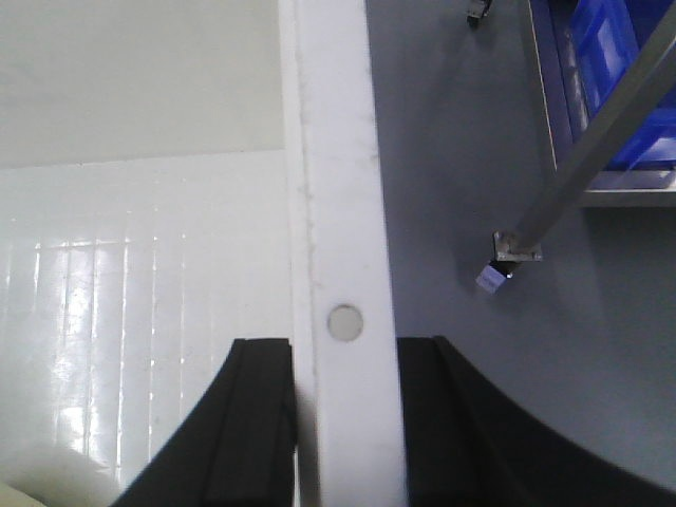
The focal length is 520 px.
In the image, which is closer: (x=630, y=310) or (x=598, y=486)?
(x=598, y=486)

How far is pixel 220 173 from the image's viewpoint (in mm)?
313

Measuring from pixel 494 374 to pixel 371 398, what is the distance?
110.8cm

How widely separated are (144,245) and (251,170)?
0.256 feet

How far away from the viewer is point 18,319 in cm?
31.6

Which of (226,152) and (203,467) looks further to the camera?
(226,152)

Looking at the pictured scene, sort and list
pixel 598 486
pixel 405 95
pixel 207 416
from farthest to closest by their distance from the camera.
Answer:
pixel 405 95
pixel 207 416
pixel 598 486

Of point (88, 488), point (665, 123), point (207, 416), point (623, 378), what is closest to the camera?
point (207, 416)

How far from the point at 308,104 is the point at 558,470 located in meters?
0.07

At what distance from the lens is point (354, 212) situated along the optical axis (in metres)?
0.09

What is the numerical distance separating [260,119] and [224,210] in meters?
0.06

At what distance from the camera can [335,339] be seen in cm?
8.5

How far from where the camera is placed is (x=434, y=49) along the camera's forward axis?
57.71 inches

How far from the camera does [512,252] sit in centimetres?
111.7

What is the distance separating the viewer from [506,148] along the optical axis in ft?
4.32

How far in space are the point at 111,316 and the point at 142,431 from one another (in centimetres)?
6.9

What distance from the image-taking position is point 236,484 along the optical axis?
2.76 inches

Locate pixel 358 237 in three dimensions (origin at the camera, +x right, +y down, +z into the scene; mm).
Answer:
(4, 0, 92)

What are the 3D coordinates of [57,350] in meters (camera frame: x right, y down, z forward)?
(-0.162, 0.068, 0.307)

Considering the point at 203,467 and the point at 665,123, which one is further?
the point at 665,123

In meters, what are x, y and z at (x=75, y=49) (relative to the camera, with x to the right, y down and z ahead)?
(-0.116, -0.083, 0.236)

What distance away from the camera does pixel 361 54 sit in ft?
0.35

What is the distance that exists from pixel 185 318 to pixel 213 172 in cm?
8.7
